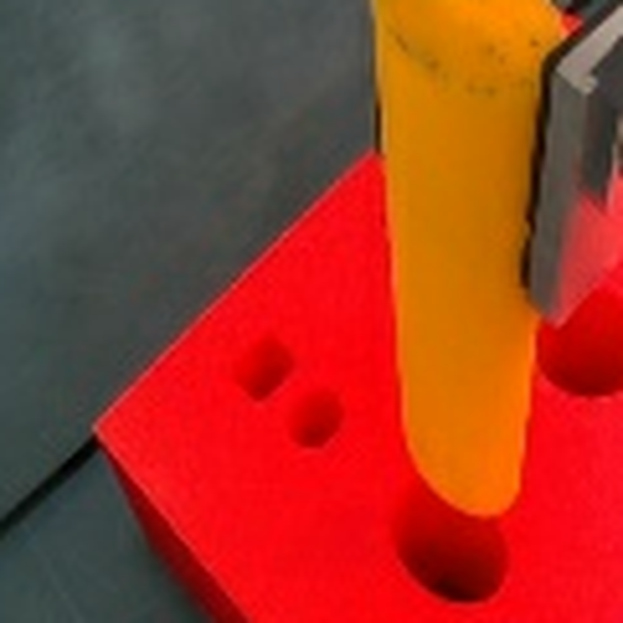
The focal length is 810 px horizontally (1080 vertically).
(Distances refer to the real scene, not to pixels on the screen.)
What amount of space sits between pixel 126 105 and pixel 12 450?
0.109 metres

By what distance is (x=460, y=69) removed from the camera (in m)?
0.115

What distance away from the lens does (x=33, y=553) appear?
30.9 cm

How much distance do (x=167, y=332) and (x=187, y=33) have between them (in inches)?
3.68

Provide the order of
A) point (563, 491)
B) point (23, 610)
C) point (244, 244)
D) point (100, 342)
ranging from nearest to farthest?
1. point (563, 491)
2. point (23, 610)
3. point (100, 342)
4. point (244, 244)

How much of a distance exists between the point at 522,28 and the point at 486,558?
0.491 feet

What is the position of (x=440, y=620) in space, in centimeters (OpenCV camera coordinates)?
(3.4, 6.1, 20.9)

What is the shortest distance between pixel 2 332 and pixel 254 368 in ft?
0.335

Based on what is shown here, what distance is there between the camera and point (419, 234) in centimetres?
13.7

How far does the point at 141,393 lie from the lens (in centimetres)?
27.2

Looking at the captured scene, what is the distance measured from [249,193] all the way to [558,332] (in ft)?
0.477

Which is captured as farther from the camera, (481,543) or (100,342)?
(100,342)

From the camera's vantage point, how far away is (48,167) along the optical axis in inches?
12.82

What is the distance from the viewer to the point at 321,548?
0.748 feet

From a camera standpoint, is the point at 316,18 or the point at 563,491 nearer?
the point at 563,491

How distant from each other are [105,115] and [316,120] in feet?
0.292

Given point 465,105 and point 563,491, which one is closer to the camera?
point 465,105

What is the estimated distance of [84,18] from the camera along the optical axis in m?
0.334

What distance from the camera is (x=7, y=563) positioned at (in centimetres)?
30.9

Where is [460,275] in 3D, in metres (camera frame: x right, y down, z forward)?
(0.026, -0.005, 0.136)

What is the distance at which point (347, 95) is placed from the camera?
1.221ft

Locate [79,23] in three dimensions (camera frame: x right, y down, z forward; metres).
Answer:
(-0.089, -0.084, 0.333)

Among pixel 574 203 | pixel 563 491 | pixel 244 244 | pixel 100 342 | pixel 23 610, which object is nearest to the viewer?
pixel 574 203
